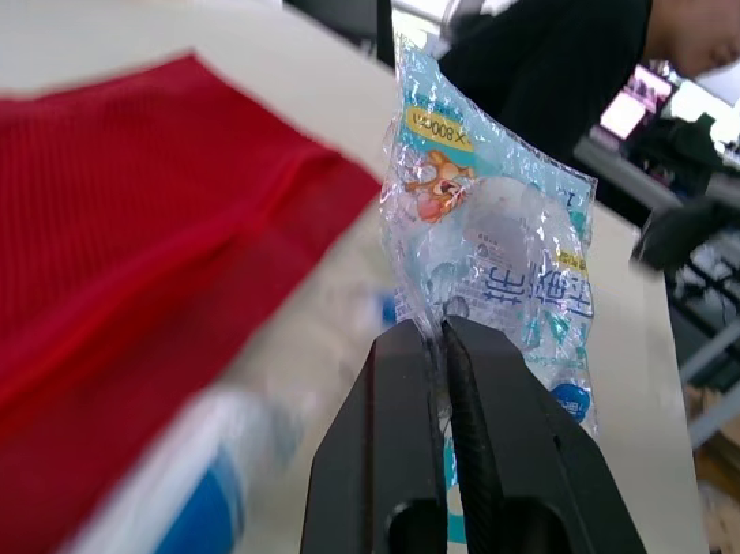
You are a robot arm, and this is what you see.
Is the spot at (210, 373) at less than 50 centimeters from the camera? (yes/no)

Yes

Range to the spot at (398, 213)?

12.2 centimeters

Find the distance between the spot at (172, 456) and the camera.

13.4 centimeters

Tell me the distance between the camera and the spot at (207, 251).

23.2 centimeters

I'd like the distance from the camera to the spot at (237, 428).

15.2 centimeters

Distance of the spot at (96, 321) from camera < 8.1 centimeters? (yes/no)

No

